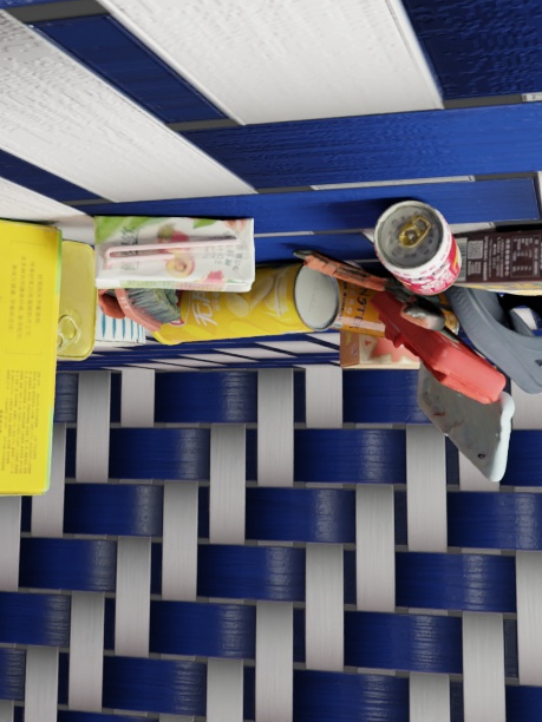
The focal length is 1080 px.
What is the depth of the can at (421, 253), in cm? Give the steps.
Edge pixels: (417, 200), (417, 294)
Physical span across the view ≈ 7.0 cm
Apparent span = 294 - 200 = 94 px
Depth = focal length · physical span / apparent span = 1080 · 7.0 / 94 = 80.4 cm
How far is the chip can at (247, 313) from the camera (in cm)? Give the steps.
Edge pixels: (152, 332), (336, 315)
Physical span across the view ≈ 18.9 cm
Apparent span = √((336 - 152)² + (332 - 315)²) = 185 px
Depth = focal length · physical span / apparent span = 1080 · 18.9 / 185 = 110.3 cm
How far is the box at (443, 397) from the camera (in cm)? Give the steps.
Edge pixels: (373, 300), (508, 442)
Physical span across the view ≈ 18.0 cm
Apparent span = √((508 - 373)² + (442 - 300)²) = 196 px
Depth = focal length · physical span / apparent span = 1080 · 18.0 / 196 = 99.2 cm
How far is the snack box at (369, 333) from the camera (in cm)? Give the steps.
Edge pixels: (347, 283), (347, 369)
Physical span across the view ≈ 9.4 cm
Apparent span = 369 - 283 = 86 px
Depth = focal length · physical span / apparent span = 1080 · 9.4 / 86 = 118.0 cm
